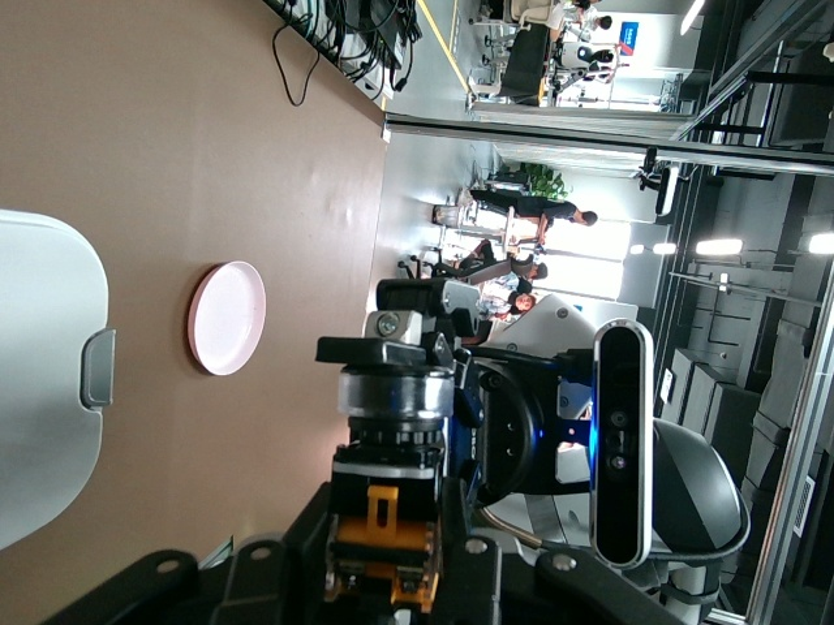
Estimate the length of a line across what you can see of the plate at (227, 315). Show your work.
True span ≈ 18.4 cm
Opposite edges: (226, 263), (226, 374)
Span in pixels = 374 - 263 = 111 px
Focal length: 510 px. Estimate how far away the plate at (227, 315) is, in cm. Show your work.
Distance from the camera = focal length · true span / span in pixels = 510 · 18.4 / 111 = 84.5 cm
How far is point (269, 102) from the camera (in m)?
0.850
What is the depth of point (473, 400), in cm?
27.0
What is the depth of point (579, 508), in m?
0.299
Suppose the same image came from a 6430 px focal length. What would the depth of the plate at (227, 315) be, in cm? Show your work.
Distance from the camera = focal length · true span / span in pixels = 6430 · 18.4 / 111 = 1065.9 cm
